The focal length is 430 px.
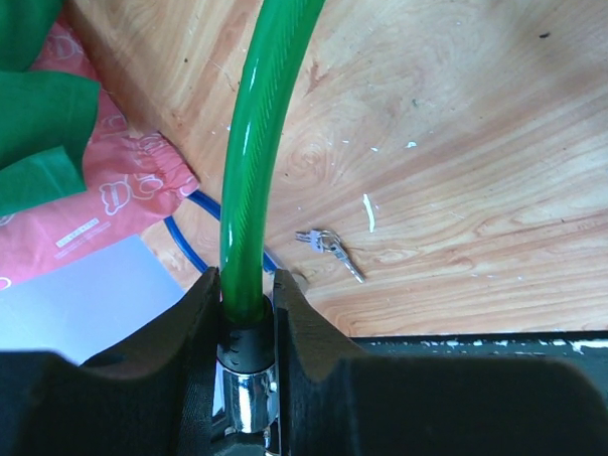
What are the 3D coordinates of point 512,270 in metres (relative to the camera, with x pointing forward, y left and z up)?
(0.255, -0.118, -0.024)

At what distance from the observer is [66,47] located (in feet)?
1.363

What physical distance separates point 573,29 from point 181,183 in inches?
14.09

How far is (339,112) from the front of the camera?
0.874 feet

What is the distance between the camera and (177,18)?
0.312m

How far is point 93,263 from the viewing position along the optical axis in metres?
0.756

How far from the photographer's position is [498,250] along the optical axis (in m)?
0.253

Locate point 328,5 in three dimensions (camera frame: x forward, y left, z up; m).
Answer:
(0.226, -0.012, 0.116)

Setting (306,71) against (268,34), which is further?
(306,71)

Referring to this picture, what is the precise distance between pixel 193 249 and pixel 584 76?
51.0 centimetres

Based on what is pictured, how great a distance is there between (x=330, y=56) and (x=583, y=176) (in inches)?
5.45

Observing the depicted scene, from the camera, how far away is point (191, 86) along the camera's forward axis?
0.355 meters

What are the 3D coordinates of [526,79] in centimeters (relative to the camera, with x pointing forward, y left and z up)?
(18.8, -9.3, 6.2)

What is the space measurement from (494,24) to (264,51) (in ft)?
0.433

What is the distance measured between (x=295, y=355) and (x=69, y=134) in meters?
0.360

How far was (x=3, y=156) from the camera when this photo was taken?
1.075 feet

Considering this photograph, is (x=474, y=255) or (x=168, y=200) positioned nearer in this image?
(x=474, y=255)

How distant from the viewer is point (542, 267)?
24.1cm

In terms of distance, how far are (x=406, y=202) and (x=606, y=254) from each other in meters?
0.104

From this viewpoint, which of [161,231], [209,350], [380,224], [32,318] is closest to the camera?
[209,350]

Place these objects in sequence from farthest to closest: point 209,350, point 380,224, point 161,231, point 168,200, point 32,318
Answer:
point 32,318
point 161,231
point 168,200
point 380,224
point 209,350

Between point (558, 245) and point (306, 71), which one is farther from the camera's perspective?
point (306, 71)

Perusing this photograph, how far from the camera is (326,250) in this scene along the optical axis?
1.188 ft
